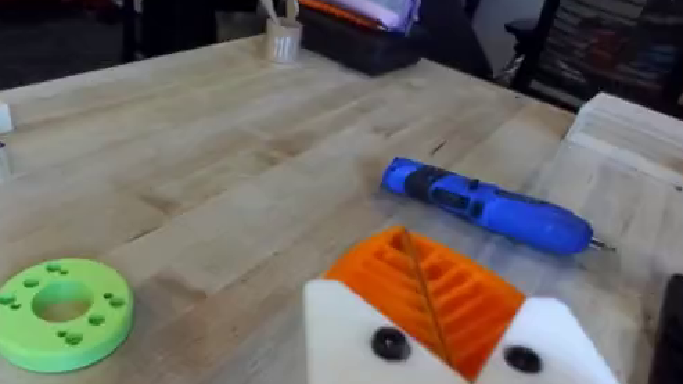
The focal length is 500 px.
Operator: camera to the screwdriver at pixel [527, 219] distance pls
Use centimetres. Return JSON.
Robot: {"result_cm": 49.4}
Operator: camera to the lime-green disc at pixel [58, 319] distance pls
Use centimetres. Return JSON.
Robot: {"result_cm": 35.2}
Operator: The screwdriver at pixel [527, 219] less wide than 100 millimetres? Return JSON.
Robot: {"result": true}
